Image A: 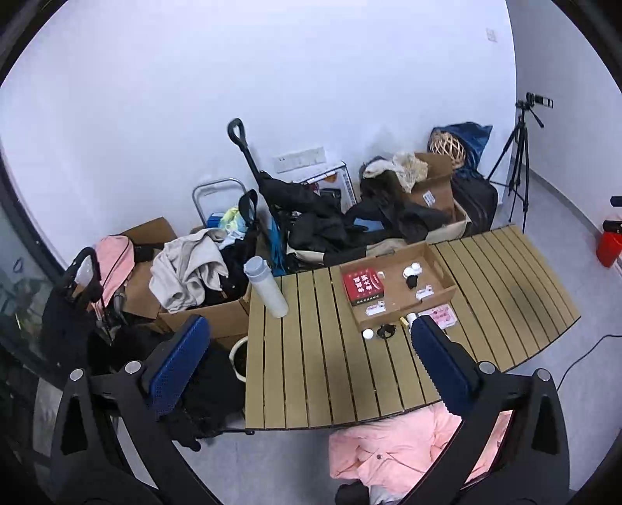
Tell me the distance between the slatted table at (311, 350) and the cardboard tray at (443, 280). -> approx. 44.6cm
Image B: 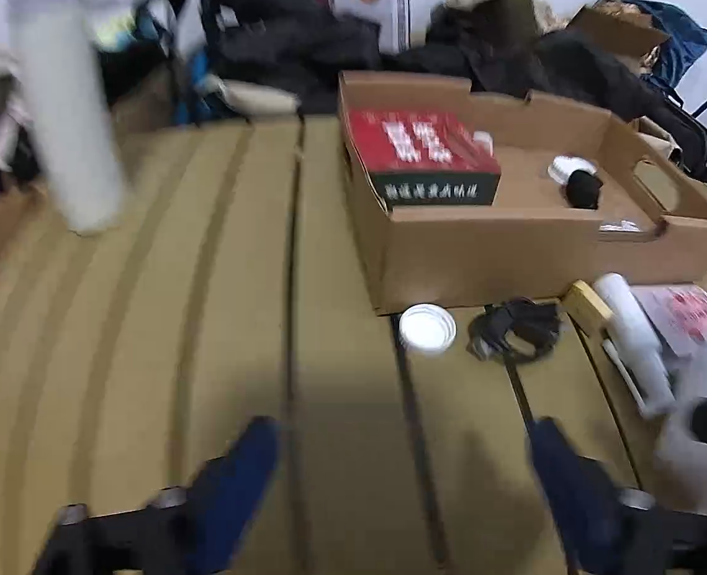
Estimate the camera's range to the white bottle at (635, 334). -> approx. 18.0cm
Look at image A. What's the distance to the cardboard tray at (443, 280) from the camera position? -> approx. 64.9cm
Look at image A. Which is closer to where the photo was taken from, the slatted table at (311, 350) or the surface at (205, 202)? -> the slatted table at (311, 350)
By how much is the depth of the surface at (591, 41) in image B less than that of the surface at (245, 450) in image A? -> 41.0cm
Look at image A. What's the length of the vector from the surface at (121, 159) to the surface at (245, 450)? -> approx. 153.3cm
